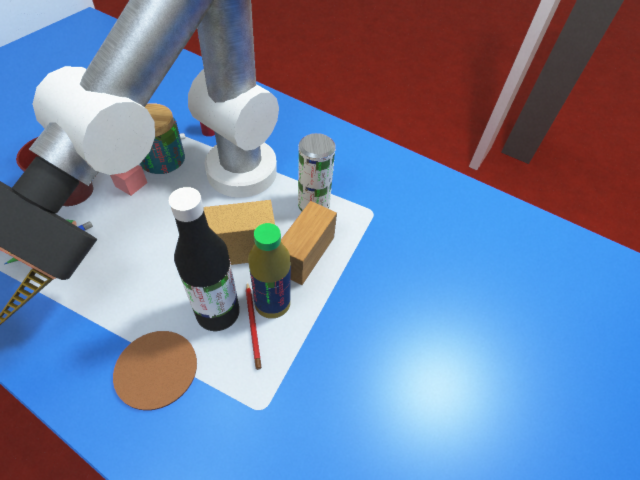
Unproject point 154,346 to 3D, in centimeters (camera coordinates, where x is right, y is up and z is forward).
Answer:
(-21.5, -13.8, 56.7)

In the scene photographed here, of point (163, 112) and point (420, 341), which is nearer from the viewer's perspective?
point (420, 341)

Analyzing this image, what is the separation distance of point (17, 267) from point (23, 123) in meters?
0.341

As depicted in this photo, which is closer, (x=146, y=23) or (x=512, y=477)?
(x=146, y=23)

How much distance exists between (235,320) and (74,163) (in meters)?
0.274

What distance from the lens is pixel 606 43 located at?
2640mm

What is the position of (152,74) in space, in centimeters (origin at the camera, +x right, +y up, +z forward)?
(-19.0, 18.8, 49.6)

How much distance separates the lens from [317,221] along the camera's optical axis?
2.064ft

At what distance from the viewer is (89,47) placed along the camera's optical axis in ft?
3.229

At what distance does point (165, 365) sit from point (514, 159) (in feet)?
6.064

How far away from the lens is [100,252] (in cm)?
65.5

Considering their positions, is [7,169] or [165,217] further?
[7,169]

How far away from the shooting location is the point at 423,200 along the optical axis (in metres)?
0.751

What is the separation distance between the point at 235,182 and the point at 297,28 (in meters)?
2.188

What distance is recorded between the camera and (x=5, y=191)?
477 millimetres

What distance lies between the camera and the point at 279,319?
1.977ft

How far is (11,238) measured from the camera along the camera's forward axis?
1.567 ft
